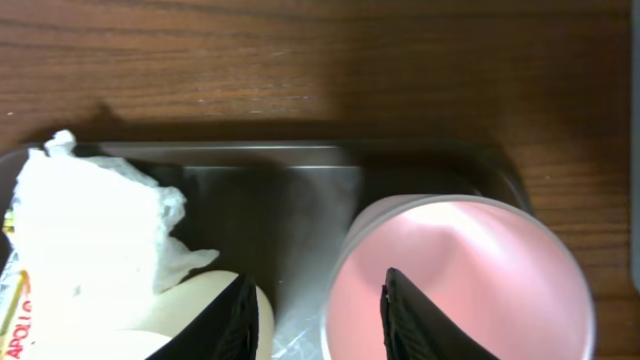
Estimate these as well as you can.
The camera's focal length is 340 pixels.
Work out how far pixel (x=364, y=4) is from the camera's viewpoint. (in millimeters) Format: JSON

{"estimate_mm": 181}

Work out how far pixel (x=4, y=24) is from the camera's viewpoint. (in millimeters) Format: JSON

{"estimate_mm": 192}

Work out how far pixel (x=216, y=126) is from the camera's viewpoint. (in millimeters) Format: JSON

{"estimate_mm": 189}

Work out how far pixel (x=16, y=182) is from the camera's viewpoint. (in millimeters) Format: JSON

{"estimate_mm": 189}

